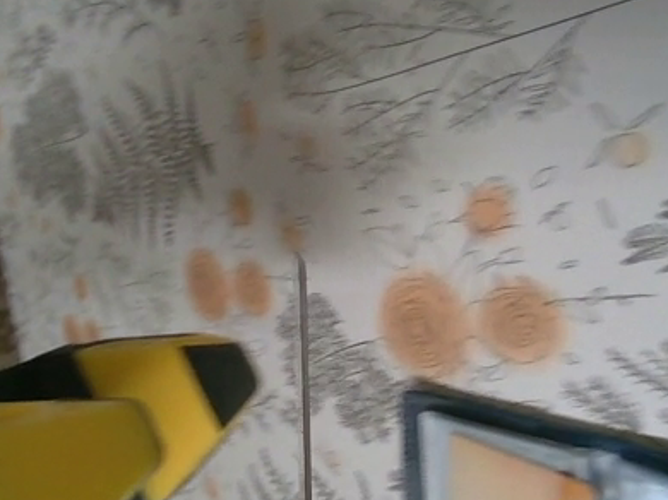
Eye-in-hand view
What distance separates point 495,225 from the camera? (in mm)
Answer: Approx. 223 millimeters.
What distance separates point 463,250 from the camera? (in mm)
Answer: Approx. 234 millimeters.
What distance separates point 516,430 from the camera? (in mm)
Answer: Approx. 222 millimeters.
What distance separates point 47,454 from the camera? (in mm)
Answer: Approx. 128 millimeters.
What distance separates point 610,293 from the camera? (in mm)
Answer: Approx. 198 millimeters.
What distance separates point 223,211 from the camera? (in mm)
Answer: Approx. 335 millimeters.
